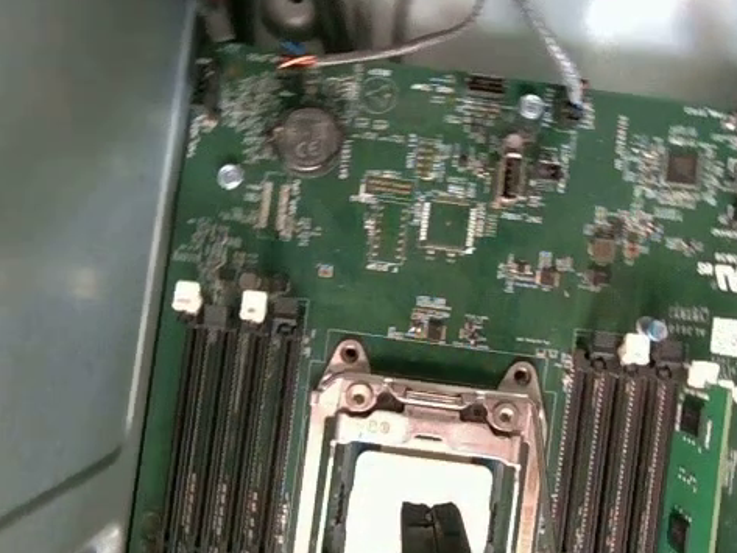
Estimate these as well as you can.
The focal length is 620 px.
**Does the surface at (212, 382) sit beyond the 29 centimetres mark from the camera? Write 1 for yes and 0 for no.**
0

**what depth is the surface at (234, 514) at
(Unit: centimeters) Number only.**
19.7

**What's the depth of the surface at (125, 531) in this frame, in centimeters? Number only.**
20.1

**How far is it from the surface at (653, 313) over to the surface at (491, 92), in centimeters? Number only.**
8.9

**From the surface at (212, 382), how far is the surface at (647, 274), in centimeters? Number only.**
14.4

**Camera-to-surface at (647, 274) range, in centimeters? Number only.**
19.6

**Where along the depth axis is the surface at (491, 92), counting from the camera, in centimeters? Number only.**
19.6

